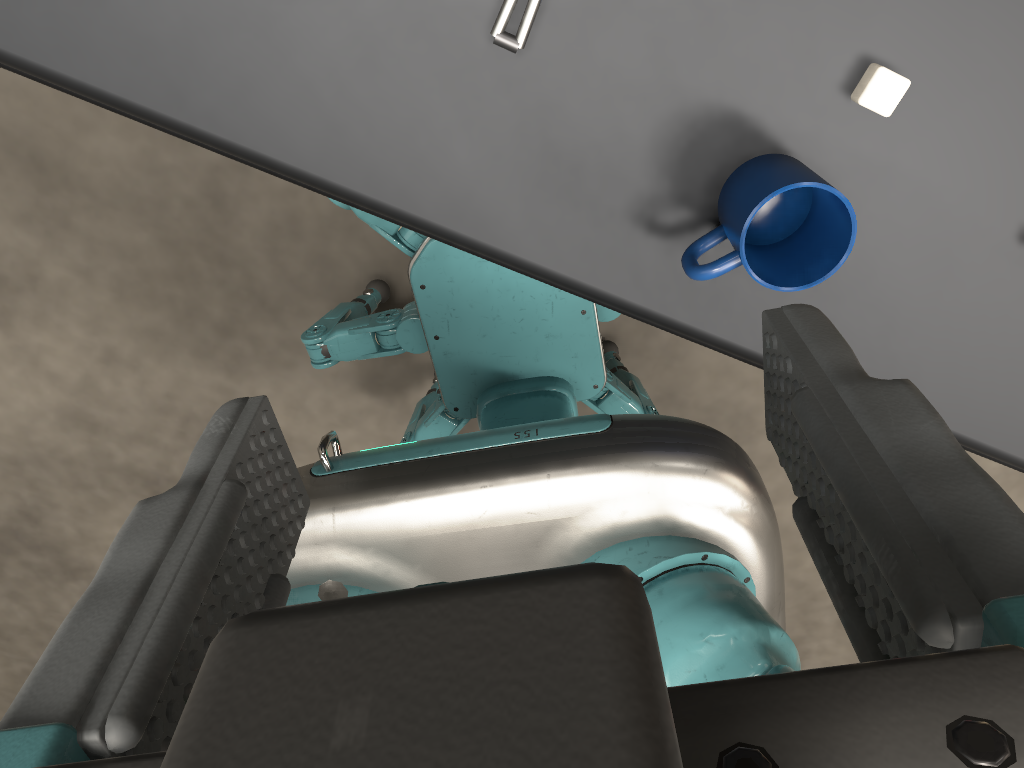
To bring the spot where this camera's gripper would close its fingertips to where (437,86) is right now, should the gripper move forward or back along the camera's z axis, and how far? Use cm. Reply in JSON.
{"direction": "forward", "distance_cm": 37.9}

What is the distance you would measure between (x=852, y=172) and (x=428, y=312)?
79.8cm

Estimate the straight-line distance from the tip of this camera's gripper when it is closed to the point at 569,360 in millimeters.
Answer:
1161

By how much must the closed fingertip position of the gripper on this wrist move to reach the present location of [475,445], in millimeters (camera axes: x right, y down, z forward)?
(-31, 44, 481)

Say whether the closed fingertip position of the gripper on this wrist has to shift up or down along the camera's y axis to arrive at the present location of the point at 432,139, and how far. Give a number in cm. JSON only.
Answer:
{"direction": "up", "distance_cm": 17.6}

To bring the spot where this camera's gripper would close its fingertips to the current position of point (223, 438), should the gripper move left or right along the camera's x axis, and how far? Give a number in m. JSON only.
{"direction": "left", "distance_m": 0.053}

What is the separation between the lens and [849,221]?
20.04 inches

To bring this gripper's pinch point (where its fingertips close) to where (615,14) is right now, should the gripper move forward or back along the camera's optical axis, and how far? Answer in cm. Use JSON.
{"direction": "forward", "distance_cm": 35.7}

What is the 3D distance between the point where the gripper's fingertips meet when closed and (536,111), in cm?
43.3

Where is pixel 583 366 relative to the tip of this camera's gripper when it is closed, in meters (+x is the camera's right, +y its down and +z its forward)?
(0.117, -0.035, 1.163)

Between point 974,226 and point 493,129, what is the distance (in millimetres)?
361

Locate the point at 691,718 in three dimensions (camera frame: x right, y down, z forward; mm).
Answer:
(15, 28, 68)

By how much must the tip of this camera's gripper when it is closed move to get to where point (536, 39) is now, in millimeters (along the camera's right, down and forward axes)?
(14, -232, 364)

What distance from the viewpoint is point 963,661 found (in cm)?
6.7

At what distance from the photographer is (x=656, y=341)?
159.8 cm

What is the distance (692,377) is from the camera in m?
1.641

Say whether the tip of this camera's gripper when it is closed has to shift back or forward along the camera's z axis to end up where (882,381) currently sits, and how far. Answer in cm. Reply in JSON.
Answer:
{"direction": "back", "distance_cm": 3.9}

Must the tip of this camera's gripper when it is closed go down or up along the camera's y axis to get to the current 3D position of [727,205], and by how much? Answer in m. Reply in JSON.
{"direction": "up", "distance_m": 0.129}

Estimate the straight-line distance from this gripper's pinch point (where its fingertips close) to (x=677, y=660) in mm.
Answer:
444

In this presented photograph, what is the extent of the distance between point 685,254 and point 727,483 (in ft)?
0.582
